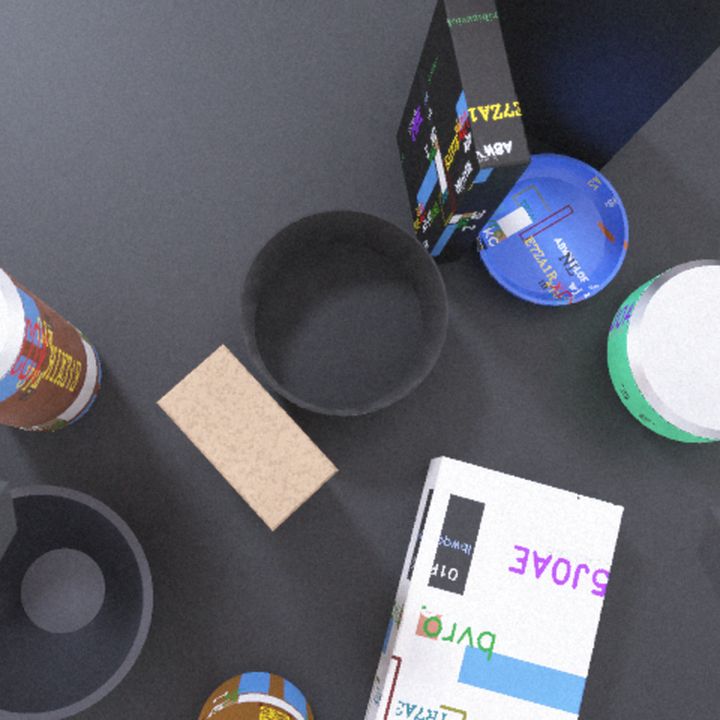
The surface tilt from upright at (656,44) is 0°.
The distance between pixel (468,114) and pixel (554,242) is 150 millimetres.
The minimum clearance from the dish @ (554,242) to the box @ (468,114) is 7 millimetres.
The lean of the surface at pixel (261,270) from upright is 9°.
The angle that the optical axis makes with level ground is 80°.
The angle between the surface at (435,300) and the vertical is 7°.
